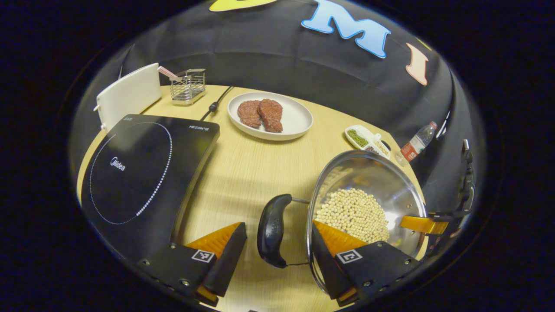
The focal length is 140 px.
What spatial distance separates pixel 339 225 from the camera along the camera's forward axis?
17.3 centimetres

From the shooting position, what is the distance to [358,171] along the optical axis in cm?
21.9

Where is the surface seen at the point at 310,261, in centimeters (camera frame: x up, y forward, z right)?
(-9.7, 8.3, 2.8)

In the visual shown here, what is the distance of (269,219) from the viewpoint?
97mm

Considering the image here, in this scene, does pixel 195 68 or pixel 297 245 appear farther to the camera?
pixel 195 68

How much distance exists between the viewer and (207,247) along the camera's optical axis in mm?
76

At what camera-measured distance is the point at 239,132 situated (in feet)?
0.96

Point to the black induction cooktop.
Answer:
(139, 173)

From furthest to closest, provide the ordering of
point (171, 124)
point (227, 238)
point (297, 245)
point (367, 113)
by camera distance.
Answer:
point (367, 113) > point (171, 124) > point (297, 245) > point (227, 238)

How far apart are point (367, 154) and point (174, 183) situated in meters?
0.29

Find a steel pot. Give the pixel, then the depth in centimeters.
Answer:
(369, 170), 21.9 centimeters

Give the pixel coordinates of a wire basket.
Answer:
(187, 84)

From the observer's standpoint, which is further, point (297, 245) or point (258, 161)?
point (258, 161)

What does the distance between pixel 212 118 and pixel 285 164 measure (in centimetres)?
22.3

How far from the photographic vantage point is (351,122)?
19.54 inches

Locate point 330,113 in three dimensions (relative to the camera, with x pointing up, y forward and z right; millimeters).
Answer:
(202, 494, 210)

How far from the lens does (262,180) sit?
0.749 ft

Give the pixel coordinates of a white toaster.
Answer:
(128, 93)

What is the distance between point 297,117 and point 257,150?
0.610 ft

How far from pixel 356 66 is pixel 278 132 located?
1.612ft

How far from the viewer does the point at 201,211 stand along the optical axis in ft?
0.54
